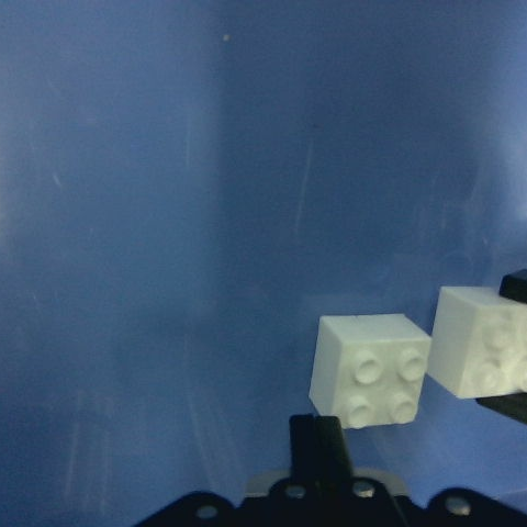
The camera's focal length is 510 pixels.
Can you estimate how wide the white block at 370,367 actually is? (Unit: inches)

1.4 inches

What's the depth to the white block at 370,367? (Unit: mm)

160 millimetres

